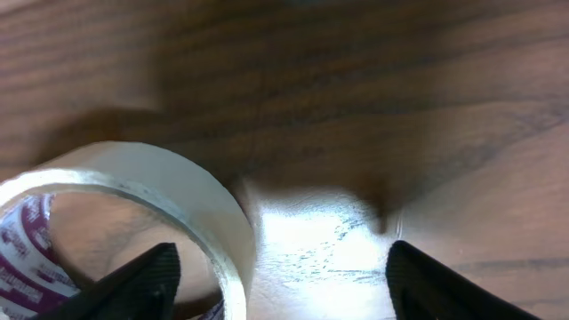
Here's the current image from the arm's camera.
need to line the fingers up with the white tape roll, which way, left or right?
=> left
